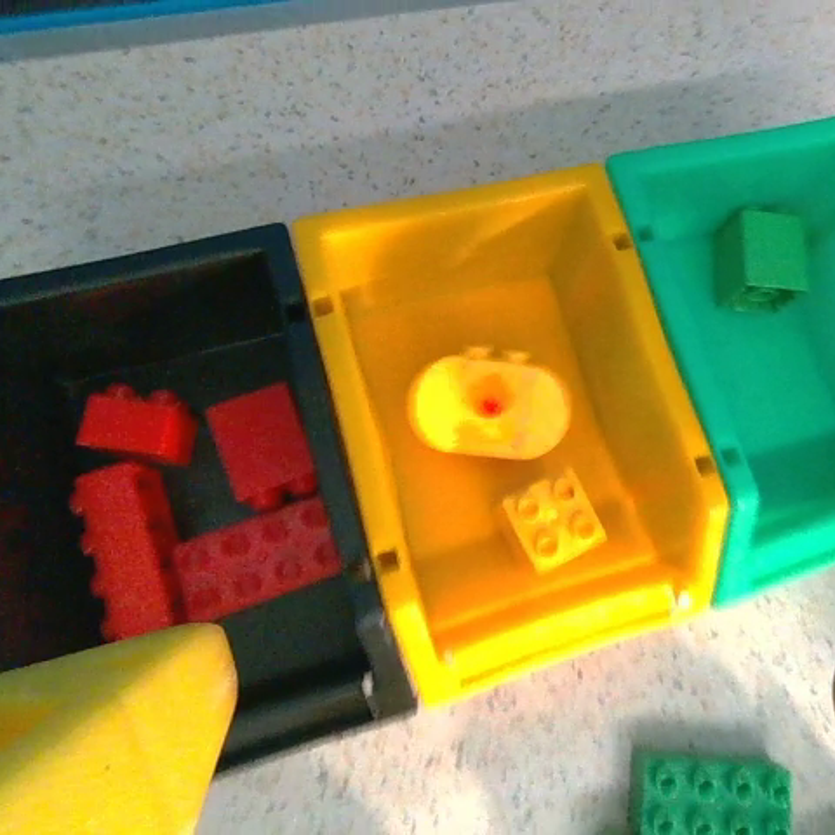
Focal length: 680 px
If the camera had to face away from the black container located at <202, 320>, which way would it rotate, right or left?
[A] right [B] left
A
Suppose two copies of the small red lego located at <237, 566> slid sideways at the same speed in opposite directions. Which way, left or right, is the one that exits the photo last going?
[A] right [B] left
A
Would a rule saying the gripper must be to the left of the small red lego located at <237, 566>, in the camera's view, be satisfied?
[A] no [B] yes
A
